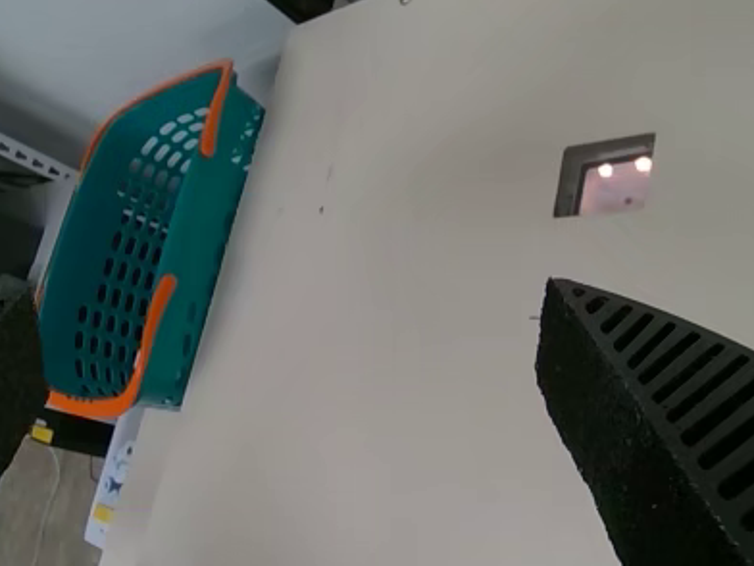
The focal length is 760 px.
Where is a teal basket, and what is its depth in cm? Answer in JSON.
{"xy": [129, 285], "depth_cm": 93.4}
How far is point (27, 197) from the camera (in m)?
1.451
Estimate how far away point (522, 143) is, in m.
0.531
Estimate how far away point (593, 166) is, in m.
0.484
